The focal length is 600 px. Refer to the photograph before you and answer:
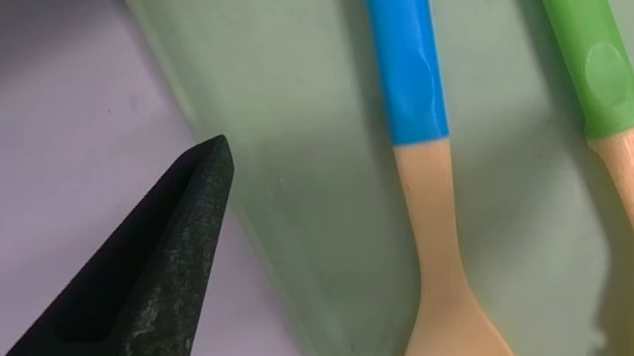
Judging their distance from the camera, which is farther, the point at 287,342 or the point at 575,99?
the point at 287,342

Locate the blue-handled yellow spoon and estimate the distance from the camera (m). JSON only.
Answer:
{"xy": [418, 212], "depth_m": 0.152}

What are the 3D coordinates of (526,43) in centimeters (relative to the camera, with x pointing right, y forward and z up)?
(5.5, 14.9, 3.5)

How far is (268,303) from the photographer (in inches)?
6.68

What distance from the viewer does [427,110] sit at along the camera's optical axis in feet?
0.47

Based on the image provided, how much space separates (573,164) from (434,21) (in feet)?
0.17

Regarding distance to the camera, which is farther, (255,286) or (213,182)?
(255,286)

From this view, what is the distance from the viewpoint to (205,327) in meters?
0.17

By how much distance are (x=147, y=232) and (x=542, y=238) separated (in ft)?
0.35

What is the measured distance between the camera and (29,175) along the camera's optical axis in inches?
6.80

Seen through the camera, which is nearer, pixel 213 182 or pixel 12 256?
pixel 213 182

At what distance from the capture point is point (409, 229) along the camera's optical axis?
0.528 ft

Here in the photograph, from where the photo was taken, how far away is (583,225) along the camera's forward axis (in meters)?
0.15

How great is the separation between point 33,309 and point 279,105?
91 mm

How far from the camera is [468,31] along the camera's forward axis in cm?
15.1

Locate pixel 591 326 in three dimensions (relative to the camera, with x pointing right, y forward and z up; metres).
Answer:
(0.077, 0.158, -0.042)

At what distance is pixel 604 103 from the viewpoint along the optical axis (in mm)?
141

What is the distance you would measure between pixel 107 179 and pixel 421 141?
0.283ft
